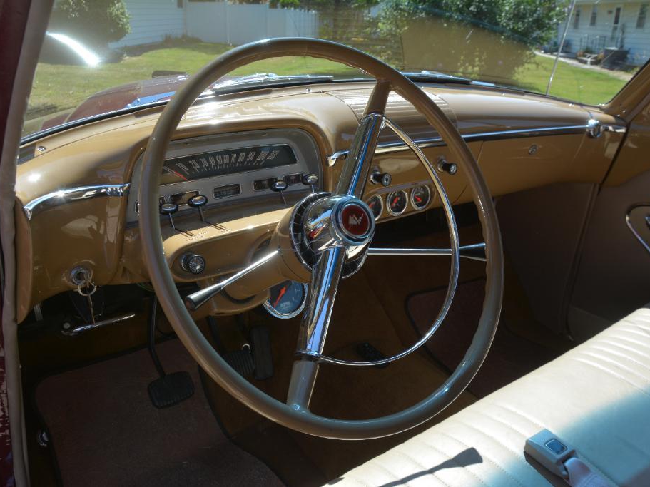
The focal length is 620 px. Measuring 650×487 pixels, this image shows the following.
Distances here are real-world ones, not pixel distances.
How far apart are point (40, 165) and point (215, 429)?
3.76ft

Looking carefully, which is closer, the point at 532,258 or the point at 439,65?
the point at 439,65

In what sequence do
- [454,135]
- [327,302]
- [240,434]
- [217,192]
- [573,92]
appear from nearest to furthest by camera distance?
1. [327,302]
2. [454,135]
3. [217,192]
4. [240,434]
5. [573,92]

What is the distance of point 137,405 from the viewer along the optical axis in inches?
83.8

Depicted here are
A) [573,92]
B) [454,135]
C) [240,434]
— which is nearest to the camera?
[454,135]

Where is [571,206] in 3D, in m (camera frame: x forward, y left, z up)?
(2.72, -1.09, 0.16)

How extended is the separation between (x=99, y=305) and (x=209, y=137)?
0.57 meters

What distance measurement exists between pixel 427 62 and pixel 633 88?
847 millimetres

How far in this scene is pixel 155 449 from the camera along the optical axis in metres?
2.06

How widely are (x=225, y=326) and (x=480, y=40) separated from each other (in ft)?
4.84

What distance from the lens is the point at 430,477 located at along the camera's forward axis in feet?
3.88

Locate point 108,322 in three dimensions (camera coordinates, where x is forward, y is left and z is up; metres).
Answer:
(1.63, 0.57, -0.21)

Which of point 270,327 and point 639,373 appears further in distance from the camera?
point 270,327

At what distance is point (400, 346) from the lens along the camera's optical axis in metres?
2.66

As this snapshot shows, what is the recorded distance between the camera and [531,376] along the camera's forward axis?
1.56m

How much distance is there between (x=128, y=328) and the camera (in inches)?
88.4

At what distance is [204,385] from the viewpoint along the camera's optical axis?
7.42 ft

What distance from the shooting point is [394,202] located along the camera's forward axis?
6.62 ft

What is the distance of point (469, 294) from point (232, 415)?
4.25 ft

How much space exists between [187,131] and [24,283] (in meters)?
0.54

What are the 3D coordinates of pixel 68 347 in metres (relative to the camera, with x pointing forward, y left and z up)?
(2.17, 0.90, -0.36)

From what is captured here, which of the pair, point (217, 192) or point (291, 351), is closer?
point (217, 192)

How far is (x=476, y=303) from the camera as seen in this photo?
2.89 meters
